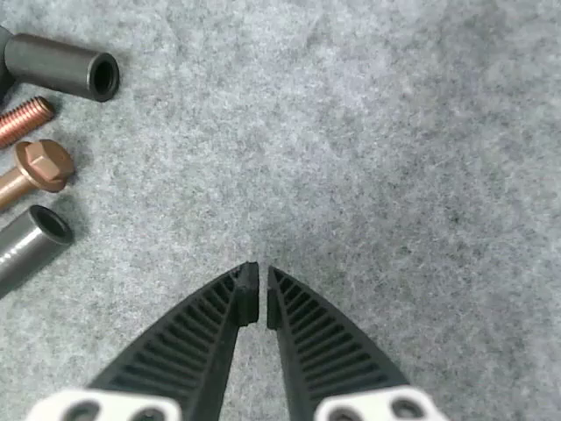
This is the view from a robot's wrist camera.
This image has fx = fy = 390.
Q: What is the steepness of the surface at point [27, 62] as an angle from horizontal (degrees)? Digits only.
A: 23
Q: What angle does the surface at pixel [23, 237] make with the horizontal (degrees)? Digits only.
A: 2
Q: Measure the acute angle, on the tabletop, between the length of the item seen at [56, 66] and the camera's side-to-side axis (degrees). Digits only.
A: 15
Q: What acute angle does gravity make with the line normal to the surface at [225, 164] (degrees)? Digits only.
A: 0
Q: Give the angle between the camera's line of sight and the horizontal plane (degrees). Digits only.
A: 82
